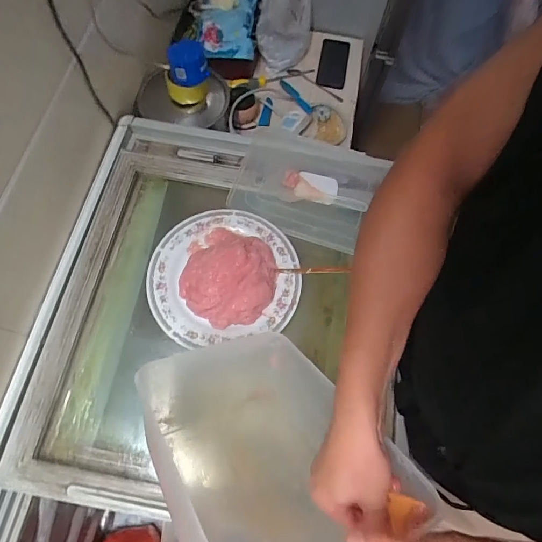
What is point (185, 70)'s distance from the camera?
2.450 ft

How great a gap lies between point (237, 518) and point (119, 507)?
0.173m

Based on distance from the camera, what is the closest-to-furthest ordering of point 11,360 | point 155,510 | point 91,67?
point 155,510 < point 11,360 < point 91,67

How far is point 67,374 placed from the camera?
0.584 metres

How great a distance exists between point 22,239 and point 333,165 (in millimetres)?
582

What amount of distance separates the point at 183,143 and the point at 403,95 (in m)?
1.379

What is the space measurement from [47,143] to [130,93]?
39.8 cm

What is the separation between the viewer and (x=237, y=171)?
0.713 m

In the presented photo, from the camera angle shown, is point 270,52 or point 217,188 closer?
point 217,188

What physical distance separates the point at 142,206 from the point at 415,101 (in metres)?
1.612

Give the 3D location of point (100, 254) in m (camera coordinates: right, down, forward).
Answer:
(-0.294, -0.029, 0.639)

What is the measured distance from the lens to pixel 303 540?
45.9 centimetres

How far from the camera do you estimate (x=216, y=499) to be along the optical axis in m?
0.482

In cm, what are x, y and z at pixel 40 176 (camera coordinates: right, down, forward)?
(-39.1, -16.0, 62.6)

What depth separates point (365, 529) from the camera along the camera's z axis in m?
0.360

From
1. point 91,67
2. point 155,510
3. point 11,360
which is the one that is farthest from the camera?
point 91,67

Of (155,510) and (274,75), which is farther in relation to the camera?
(274,75)

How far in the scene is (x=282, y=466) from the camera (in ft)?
1.680

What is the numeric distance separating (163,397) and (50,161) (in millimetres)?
448

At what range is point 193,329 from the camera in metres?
0.590

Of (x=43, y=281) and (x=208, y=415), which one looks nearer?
(x=208, y=415)

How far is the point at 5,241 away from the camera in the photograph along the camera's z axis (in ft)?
2.056

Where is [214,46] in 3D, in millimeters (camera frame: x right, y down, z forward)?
(-140, -560, 921)
